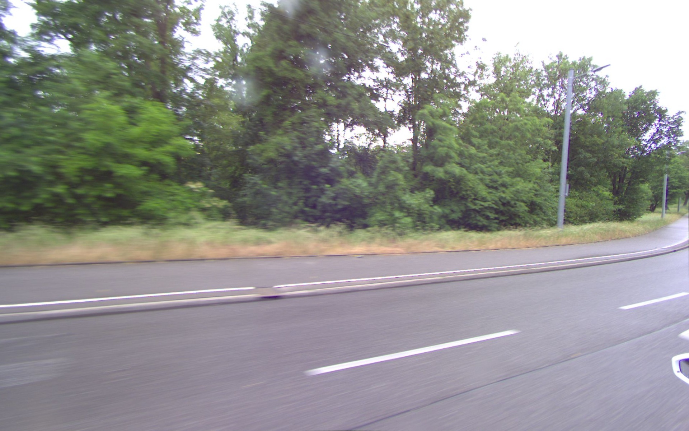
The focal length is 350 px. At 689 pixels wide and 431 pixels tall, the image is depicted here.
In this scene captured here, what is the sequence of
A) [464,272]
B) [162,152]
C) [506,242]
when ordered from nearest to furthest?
[464,272] < [162,152] < [506,242]

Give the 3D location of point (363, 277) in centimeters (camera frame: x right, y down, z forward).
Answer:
(37, 129, 808)

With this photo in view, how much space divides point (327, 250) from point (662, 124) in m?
44.3

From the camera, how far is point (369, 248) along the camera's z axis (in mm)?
11295

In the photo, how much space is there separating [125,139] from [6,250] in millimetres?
5105

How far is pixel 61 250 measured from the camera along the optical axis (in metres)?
8.06

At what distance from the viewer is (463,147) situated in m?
18.6

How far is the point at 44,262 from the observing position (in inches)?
296

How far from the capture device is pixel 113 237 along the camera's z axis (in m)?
9.85

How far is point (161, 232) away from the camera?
33.8ft

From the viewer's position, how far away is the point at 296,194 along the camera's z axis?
47.8ft

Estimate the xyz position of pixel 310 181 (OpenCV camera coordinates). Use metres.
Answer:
(-1.62, -1.57, 15.69)

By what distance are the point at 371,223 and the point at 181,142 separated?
7846mm

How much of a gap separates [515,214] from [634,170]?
30015mm

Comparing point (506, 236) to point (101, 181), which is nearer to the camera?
point (101, 181)

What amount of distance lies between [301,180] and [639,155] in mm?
41576

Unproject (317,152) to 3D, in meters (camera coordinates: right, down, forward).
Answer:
(-1.23, -2.65, 14.86)

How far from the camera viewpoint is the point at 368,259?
10.1 m

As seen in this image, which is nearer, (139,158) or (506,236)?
(139,158)

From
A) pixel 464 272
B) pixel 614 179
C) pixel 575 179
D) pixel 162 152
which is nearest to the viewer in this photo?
pixel 464 272

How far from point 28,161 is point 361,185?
10523mm

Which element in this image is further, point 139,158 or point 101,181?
point 139,158

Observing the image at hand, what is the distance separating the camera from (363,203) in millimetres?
15350
